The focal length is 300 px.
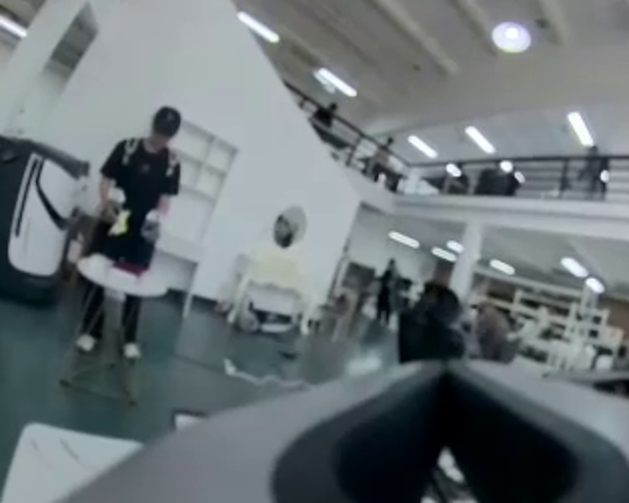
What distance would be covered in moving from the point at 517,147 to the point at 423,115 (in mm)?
2689

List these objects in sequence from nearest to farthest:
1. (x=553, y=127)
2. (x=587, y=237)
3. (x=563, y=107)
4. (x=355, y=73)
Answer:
(x=587, y=237) → (x=563, y=107) → (x=553, y=127) → (x=355, y=73)

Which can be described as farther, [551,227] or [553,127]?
[553,127]

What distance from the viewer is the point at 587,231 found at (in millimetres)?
2577

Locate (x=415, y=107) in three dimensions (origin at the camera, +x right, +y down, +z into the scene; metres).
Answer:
(2.330, -3.642, 6.770)

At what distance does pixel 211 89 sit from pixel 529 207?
167.18 inches

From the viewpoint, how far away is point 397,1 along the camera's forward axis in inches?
187.42

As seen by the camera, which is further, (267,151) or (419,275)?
(419,275)

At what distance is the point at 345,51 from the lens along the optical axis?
6991mm

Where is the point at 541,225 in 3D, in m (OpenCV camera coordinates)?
(2.895, -0.291, 3.150)

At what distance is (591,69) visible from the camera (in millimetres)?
2892

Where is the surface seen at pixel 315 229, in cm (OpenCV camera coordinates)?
(0.7, -29.4, 420.8)

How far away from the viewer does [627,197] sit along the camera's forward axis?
230.2 cm

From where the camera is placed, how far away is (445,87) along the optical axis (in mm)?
5947

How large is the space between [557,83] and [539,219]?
2.726 m

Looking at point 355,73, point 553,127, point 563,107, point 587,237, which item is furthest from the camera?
point 355,73

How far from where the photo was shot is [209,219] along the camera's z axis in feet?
11.737

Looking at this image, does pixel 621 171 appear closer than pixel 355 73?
Yes

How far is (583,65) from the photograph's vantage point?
3.014 metres

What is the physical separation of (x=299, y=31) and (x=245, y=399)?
26.288 feet

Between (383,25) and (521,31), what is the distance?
11.827 ft

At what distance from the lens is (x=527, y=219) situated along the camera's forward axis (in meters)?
3.353

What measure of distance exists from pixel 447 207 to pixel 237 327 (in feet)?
12.112
